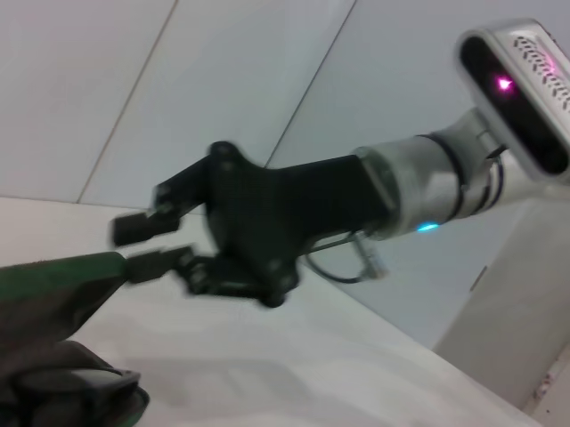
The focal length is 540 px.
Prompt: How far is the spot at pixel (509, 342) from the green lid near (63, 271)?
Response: approx. 1589 mm

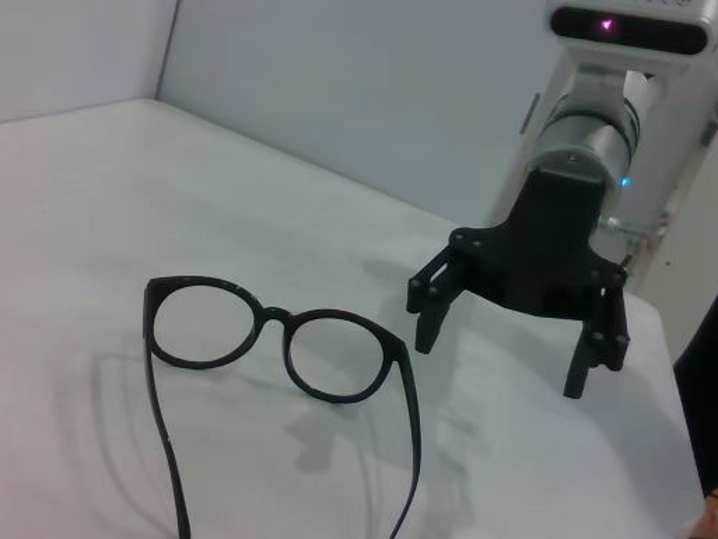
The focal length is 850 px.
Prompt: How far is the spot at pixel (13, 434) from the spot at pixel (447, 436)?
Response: approx. 238 mm

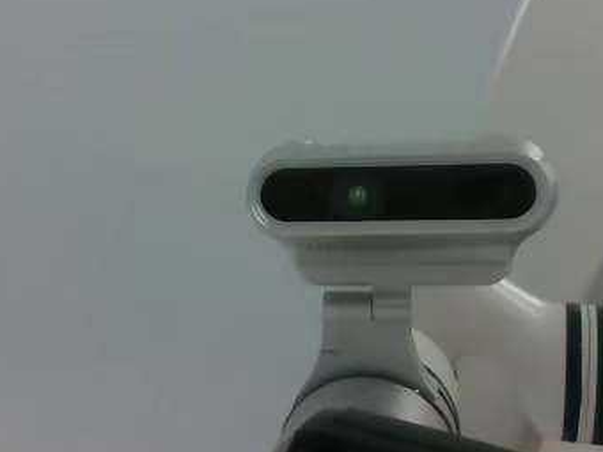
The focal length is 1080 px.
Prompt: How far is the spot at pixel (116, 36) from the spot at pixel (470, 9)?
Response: approx. 248 mm

